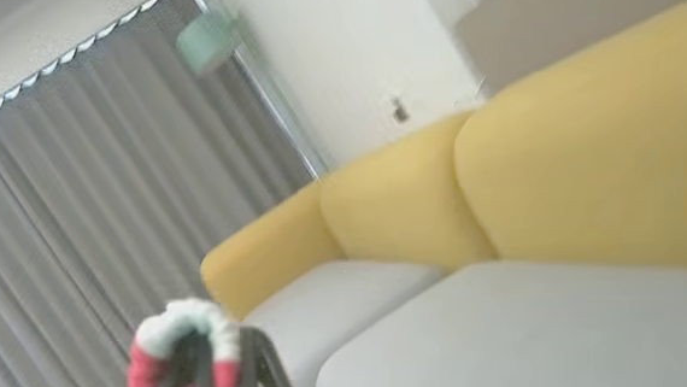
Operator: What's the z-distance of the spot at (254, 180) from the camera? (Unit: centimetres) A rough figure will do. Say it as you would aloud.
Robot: three hundred fifty-five centimetres
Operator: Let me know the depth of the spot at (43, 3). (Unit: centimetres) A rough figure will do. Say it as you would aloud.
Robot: three hundred twenty-two centimetres
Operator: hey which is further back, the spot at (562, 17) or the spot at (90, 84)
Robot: the spot at (90, 84)
